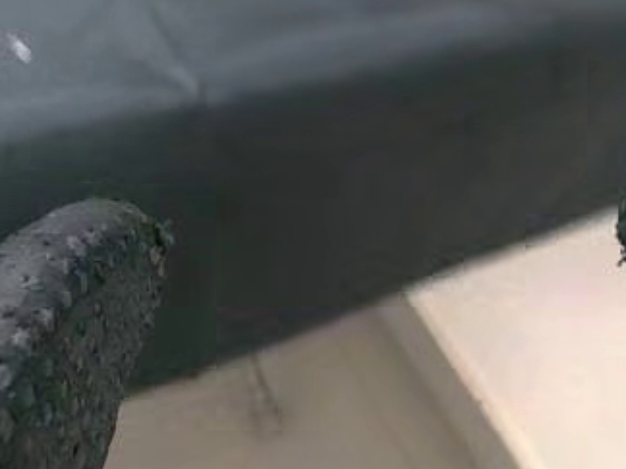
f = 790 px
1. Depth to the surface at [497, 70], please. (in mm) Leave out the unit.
312
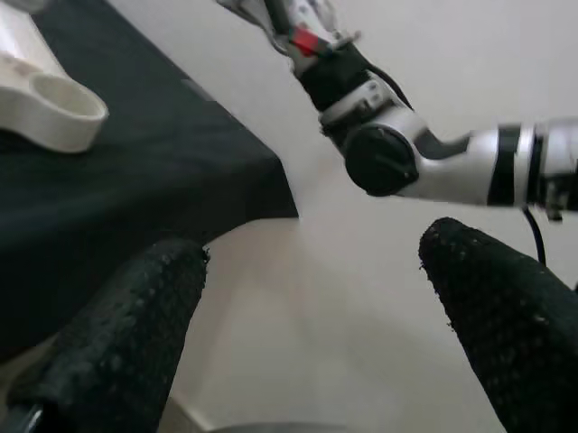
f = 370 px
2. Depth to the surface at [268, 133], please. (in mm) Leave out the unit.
658
